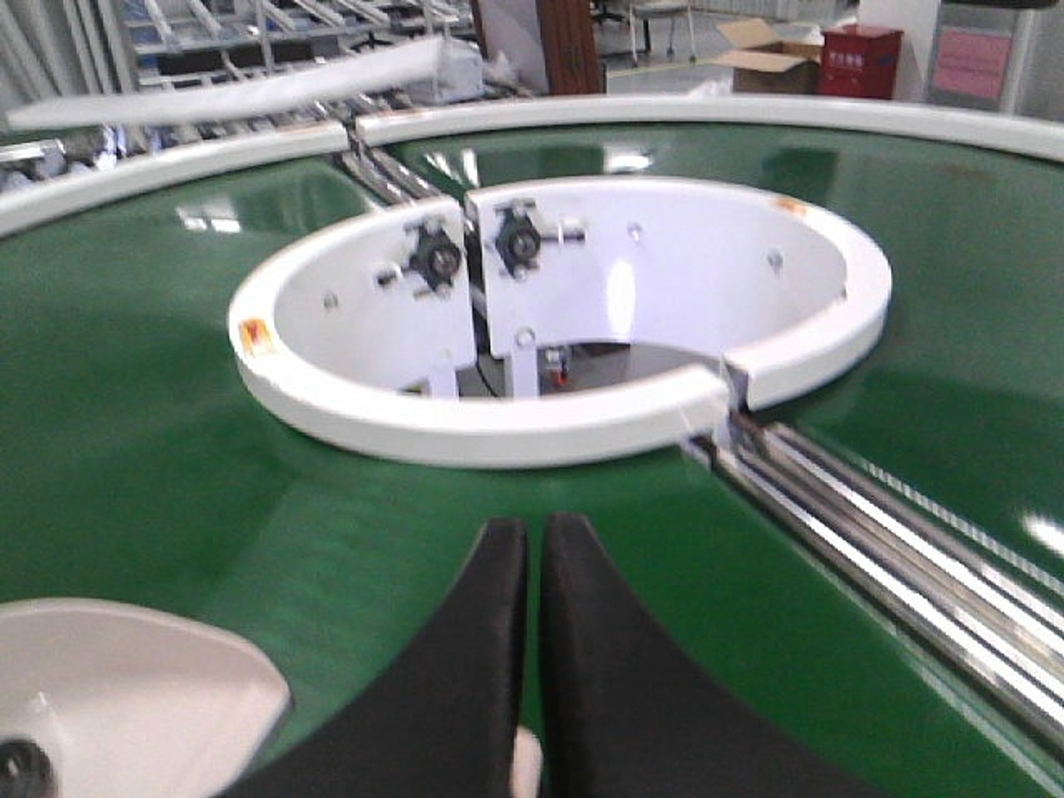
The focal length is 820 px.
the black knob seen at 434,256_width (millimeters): 60
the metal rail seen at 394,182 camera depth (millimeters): 1293
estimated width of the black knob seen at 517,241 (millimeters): 59
